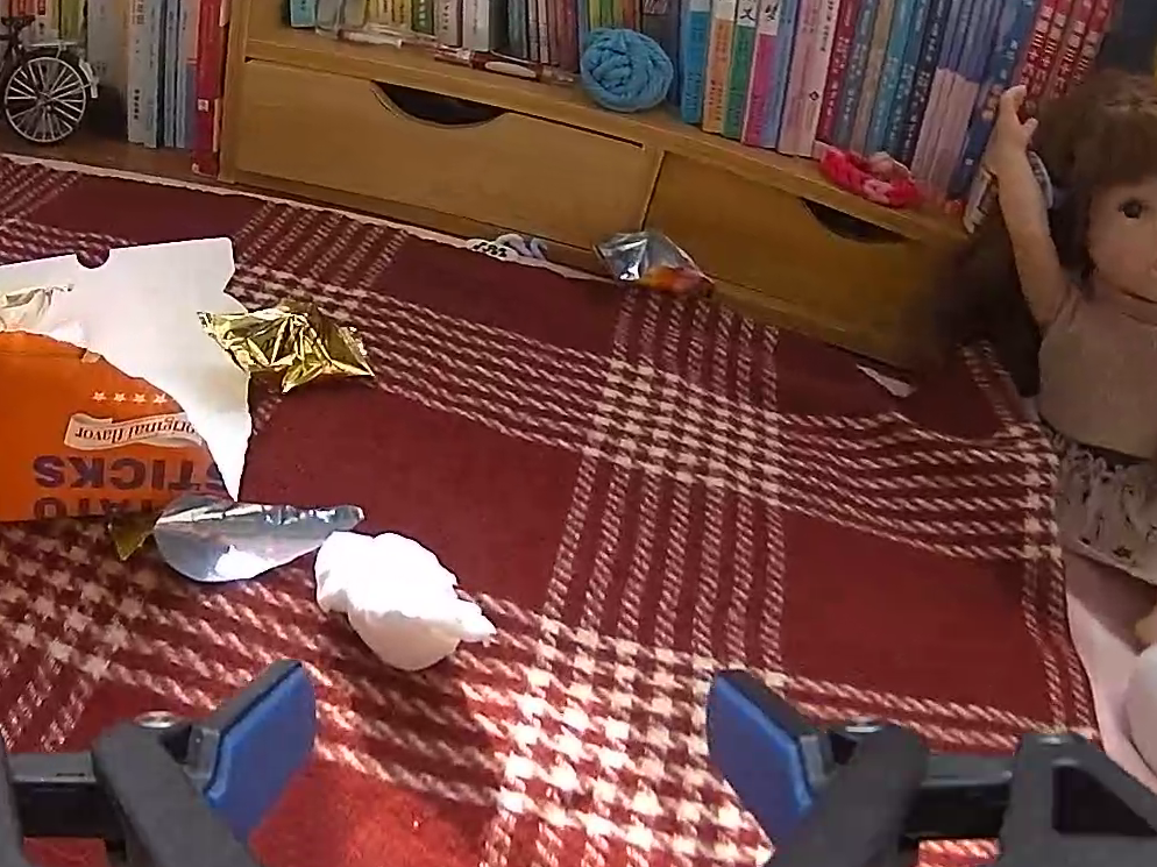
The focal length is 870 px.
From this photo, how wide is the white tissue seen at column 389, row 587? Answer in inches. 1.3 in
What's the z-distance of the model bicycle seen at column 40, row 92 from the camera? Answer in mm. 481 mm
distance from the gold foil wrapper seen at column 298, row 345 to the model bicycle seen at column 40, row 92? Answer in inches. 13.6 in
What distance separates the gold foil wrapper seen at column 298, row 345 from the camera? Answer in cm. 33.4 cm
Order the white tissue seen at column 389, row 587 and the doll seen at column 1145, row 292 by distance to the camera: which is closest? the white tissue
